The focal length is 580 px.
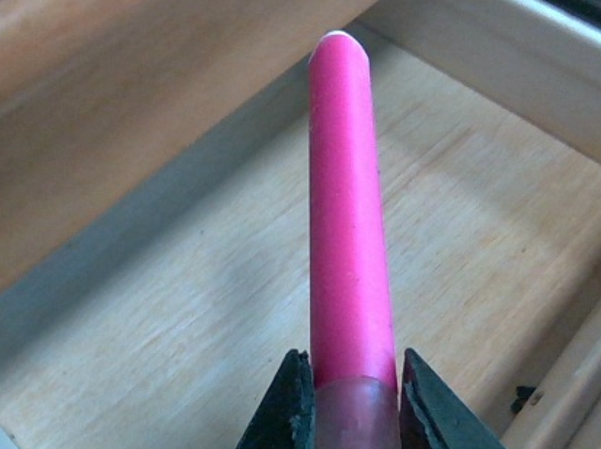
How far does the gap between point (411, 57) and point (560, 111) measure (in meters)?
0.106

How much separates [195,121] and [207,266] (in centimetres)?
12.6

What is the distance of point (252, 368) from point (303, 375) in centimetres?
20.1

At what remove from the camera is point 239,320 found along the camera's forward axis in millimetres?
303

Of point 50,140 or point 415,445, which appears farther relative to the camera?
point 50,140

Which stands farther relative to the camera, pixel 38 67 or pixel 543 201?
pixel 543 201

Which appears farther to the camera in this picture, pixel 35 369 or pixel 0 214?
pixel 35 369

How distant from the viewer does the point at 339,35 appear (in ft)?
0.503

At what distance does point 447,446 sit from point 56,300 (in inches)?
10.99

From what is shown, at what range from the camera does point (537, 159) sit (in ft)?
1.162

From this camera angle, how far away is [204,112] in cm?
21.4

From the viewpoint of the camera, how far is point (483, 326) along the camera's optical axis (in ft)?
0.972

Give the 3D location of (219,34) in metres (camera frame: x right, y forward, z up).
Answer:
(-0.026, 0.189, 0.061)

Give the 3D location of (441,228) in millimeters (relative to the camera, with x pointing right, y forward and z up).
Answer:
(80, 331, -3)

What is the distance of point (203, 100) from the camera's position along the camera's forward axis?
0.209m

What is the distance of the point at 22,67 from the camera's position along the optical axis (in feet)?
0.413

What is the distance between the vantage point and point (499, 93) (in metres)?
0.372
